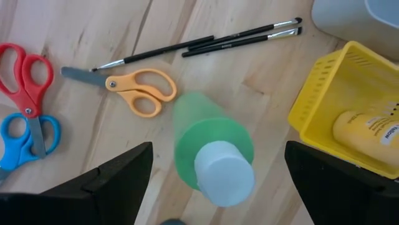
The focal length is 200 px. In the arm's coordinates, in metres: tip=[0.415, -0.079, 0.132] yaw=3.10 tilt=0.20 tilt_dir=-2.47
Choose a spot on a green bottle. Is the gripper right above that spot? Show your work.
Green bottle: pixel (209, 153)
Where the gripper would land: (220, 150)
Offset right in the image ≈ -0.007 m
Offset up in the image ≈ 0.002 m
Image right, in the arm's axes = (cos(yaw), sin(yaw)) = (cos(3.10), sin(3.10)) = (-0.999, 0.042)
Image up, in the arm's axes = (-sin(yaw), cos(yaw)) = (-0.042, -0.999)
Move = offset right · image right + offset up · image up = -0.007 · (-0.999, 0.042) + 0.002 · (-0.042, -0.999) = (0.007, -0.002) m
Target = tip + move = (0.415, -0.079) + (0.007, -0.002) = (0.422, -0.081) m
Distance to move = √(0.007² + (-0.002)²) = 0.007 m
Lined up (within 0.02 m)? 0.007 < 0.02, so yes
